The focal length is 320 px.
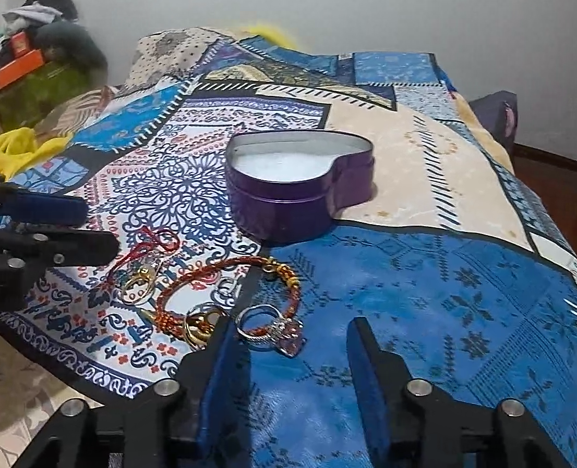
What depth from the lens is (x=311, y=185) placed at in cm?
15.7

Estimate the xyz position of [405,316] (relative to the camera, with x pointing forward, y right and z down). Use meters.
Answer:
(0.128, 0.050, 0.035)

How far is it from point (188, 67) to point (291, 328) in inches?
23.62

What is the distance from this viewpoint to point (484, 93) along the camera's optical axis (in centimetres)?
125.6

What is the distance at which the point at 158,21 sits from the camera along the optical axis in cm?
125.3

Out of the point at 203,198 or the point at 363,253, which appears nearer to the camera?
the point at 363,253

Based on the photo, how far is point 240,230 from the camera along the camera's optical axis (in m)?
0.191

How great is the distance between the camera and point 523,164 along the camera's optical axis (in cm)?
137.9

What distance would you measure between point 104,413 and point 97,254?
102 millimetres

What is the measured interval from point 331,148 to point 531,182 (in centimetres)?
160.2

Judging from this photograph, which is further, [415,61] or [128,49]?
[128,49]

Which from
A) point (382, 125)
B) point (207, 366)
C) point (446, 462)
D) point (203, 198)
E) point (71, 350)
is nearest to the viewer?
point (446, 462)

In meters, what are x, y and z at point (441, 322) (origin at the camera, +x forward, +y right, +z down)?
(0.122, 0.065, 0.037)

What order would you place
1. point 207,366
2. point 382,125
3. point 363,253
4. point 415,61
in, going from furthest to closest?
point 415,61, point 382,125, point 363,253, point 207,366

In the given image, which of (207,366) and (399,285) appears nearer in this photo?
(207,366)

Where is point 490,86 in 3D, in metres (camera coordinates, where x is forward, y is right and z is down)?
(1.224, 0.976, -0.729)

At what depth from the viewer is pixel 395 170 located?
9.37 inches

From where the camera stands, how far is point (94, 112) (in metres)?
0.898

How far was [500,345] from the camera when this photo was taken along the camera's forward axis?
11.0cm

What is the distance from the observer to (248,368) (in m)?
0.121

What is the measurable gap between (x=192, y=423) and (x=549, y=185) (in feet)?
6.127

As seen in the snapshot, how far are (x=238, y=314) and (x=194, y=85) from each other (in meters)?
0.327

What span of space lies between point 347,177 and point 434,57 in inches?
27.48
